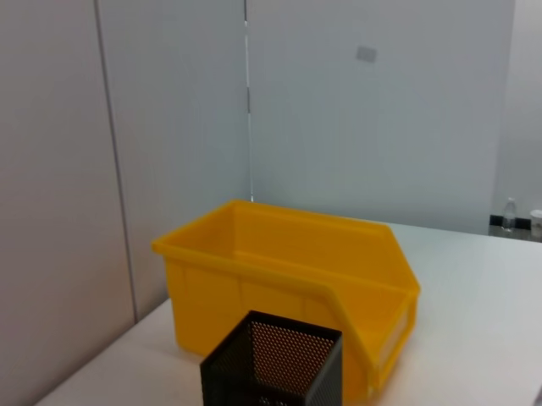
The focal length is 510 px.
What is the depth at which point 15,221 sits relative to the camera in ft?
1.33

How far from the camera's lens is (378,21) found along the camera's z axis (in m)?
0.79

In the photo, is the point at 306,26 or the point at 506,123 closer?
the point at 306,26

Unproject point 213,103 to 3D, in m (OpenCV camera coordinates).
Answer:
(-0.074, -0.148, 0.749)

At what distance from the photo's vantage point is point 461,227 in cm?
84.7

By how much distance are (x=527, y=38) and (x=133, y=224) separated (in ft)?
8.15

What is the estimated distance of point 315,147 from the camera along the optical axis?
88.3 centimetres

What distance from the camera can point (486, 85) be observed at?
2.516 ft

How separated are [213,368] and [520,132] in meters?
2.69

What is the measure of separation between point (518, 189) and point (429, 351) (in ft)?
8.23

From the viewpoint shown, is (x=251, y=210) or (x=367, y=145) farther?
(x=367, y=145)

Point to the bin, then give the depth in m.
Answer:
(288, 288), 0.415 m

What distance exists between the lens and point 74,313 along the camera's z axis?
48.4 cm

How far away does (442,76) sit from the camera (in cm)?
78.2

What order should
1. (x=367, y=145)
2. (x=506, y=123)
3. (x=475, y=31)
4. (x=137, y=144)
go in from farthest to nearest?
(x=506, y=123), (x=367, y=145), (x=475, y=31), (x=137, y=144)

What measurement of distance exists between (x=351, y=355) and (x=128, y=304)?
27.3 cm

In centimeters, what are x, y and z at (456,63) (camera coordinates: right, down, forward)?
(28.3, -21.0, 77.1)

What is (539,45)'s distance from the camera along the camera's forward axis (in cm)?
244.9
